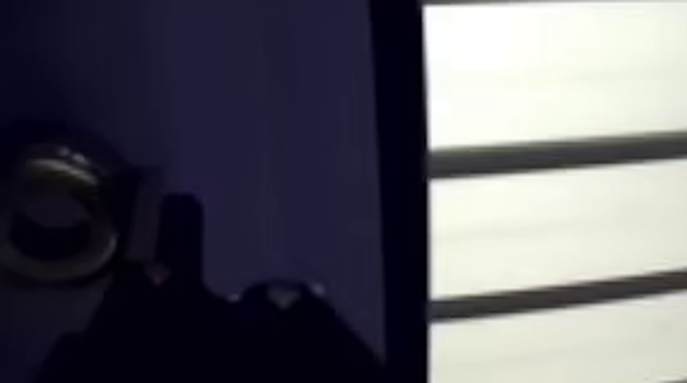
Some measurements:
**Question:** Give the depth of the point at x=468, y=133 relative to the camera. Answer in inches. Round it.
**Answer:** Estimated at 10in.

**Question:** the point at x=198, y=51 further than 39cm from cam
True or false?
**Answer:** False

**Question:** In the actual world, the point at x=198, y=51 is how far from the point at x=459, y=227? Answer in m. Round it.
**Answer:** Around 0.09m.

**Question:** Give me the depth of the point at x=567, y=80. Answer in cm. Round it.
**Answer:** It's roughly 24cm from the lens.

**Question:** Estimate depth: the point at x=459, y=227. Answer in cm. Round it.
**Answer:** Maybe 26cm.

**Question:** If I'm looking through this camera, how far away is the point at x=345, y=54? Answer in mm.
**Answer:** Approximately 221mm.

